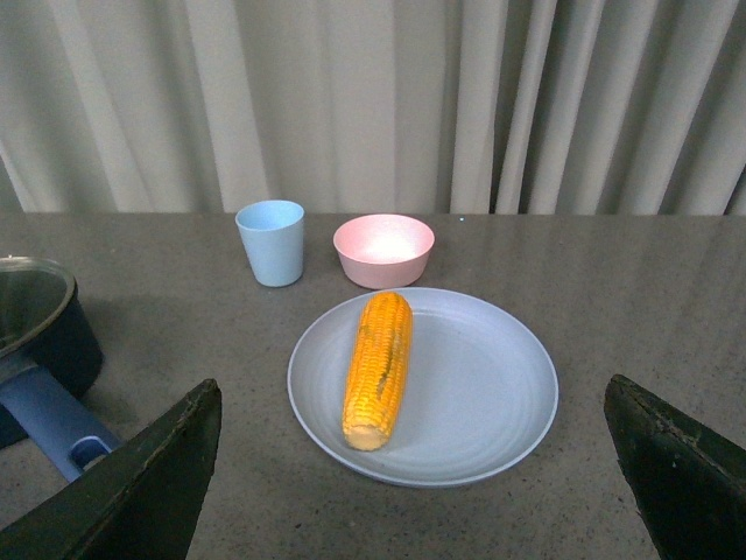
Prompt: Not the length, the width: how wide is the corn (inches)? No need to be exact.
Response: 2 inches

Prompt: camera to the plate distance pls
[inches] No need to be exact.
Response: 16 inches

